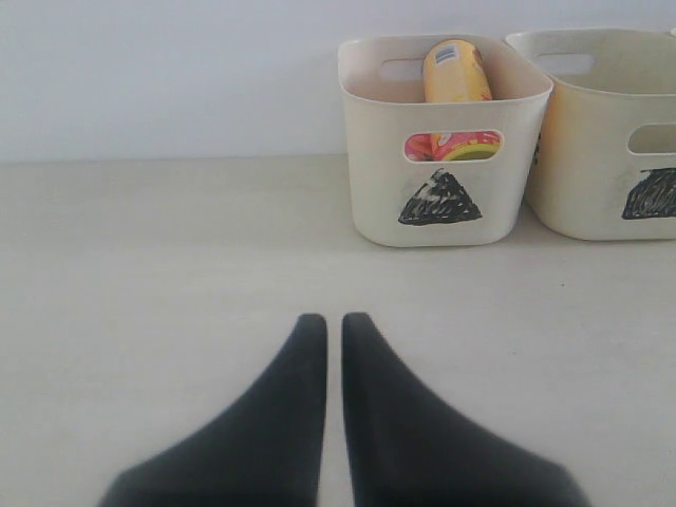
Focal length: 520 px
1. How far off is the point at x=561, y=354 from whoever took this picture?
~38.0 centimetres
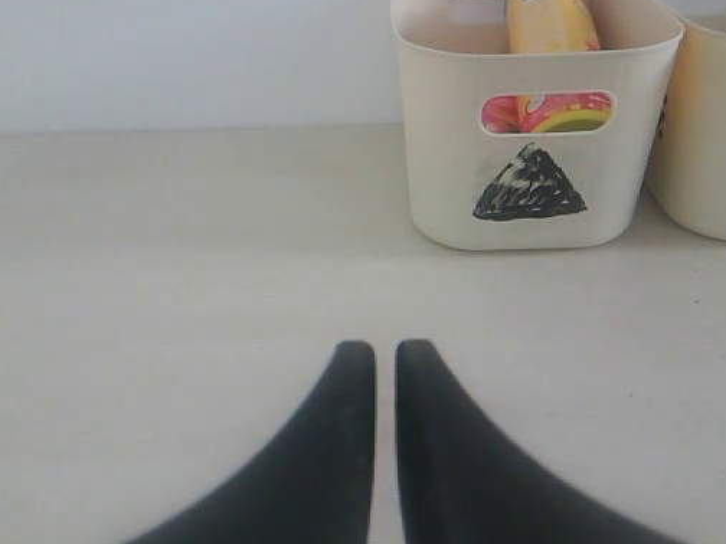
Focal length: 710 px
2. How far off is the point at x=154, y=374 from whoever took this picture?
~41.6 centimetres
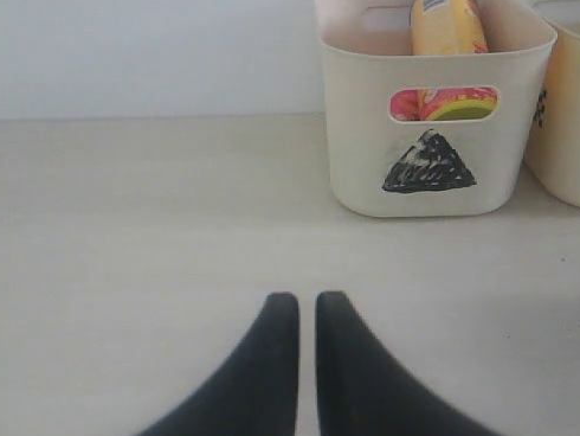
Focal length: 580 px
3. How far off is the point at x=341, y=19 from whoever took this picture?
~61.0 centimetres
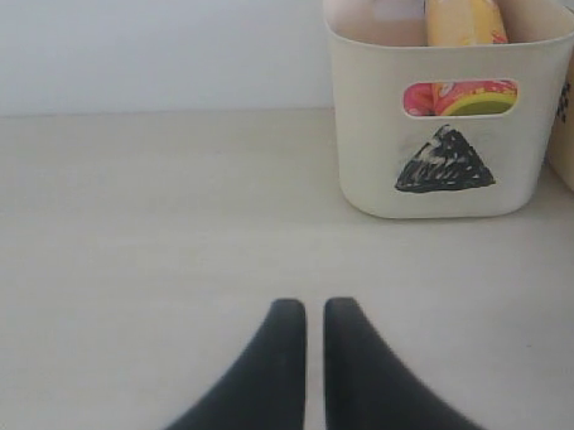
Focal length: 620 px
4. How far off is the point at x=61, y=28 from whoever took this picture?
~64.9 centimetres
